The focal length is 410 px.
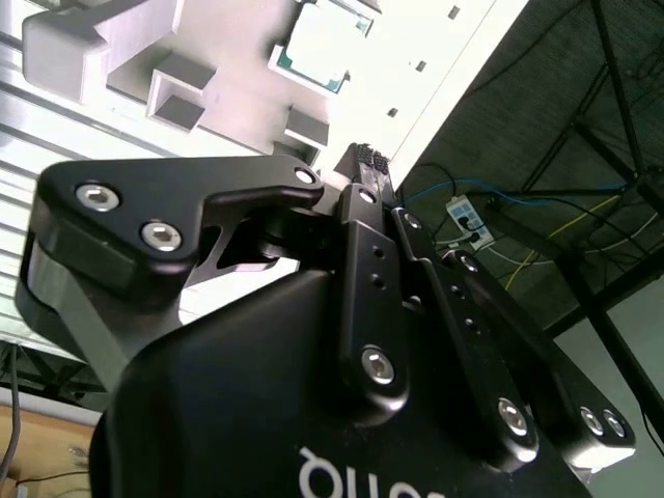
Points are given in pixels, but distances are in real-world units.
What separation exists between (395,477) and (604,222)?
5.159ft

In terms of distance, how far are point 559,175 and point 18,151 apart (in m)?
1.350

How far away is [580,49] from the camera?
1.037 meters

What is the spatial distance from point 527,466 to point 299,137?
0.255 metres

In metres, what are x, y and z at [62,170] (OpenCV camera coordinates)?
(-0.050, -0.014, 0.076)

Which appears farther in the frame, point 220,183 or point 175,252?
point 220,183

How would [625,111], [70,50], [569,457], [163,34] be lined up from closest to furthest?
[569,457]
[70,50]
[163,34]
[625,111]

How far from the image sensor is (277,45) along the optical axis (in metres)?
0.279

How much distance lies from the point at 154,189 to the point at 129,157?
31.5 cm

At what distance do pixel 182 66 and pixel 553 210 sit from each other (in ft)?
4.365

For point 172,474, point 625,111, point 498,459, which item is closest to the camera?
point 172,474

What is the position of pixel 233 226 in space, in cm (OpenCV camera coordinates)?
(-2.4, -0.5, 10.4)

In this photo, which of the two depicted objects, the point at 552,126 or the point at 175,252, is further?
the point at 552,126

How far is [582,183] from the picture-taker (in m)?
1.280

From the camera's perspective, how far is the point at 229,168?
0.105 metres

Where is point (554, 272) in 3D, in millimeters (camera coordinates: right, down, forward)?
(829, 91, 1508)

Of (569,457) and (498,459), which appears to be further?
(569,457)

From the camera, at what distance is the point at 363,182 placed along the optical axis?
146mm

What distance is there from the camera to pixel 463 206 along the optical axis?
1.342 m

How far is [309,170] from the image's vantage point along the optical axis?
0.412ft

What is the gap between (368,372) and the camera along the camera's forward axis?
6.9cm

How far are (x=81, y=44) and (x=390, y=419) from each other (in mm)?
184

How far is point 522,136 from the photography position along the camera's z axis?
1192mm
